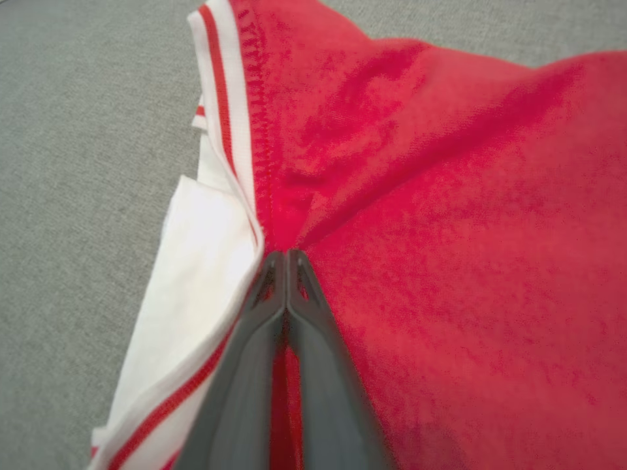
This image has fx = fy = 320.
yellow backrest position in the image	not visible
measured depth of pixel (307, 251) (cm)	11.5
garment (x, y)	(475, 228)
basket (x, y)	not in the image
